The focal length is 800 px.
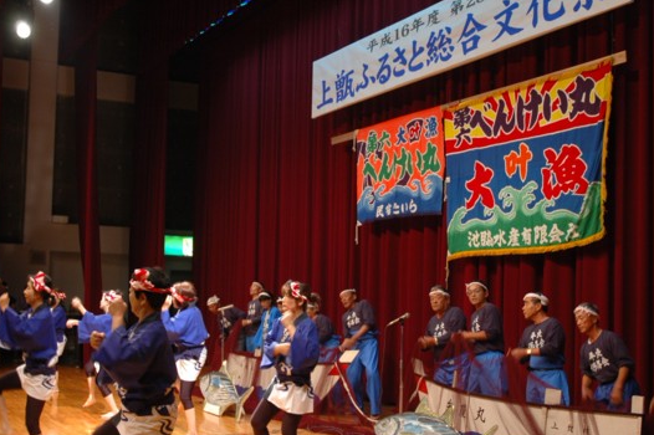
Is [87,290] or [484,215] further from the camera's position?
[87,290]

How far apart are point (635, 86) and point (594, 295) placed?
189cm

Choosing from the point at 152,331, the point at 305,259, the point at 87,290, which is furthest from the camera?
the point at 87,290

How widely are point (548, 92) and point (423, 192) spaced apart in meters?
2.07

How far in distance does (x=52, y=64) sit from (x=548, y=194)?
11086mm

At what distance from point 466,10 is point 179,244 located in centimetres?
933

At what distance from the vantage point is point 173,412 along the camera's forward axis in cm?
405

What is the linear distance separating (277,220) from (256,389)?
3.61 m

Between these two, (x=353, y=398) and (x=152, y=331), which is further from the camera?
(x=353, y=398)

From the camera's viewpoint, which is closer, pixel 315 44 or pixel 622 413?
pixel 622 413

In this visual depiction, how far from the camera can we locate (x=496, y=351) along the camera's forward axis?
7357 millimetres

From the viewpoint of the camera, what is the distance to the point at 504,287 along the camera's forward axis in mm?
8239

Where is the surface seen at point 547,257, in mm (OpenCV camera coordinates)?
(2115, 389, 7734)

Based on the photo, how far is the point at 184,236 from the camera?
1635 cm

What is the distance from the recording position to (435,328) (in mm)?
8143

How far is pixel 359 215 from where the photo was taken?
10374 mm

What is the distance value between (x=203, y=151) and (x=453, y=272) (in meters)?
7.73

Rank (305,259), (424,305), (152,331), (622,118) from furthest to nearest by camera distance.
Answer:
(305,259) → (424,305) → (622,118) → (152,331)

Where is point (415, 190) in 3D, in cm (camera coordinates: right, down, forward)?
(105, -31, 947)

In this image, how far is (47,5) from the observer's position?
50.6ft

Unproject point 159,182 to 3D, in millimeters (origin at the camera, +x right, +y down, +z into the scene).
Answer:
(-3081, -653, 14669)

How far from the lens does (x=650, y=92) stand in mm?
7120

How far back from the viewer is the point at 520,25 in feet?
25.7
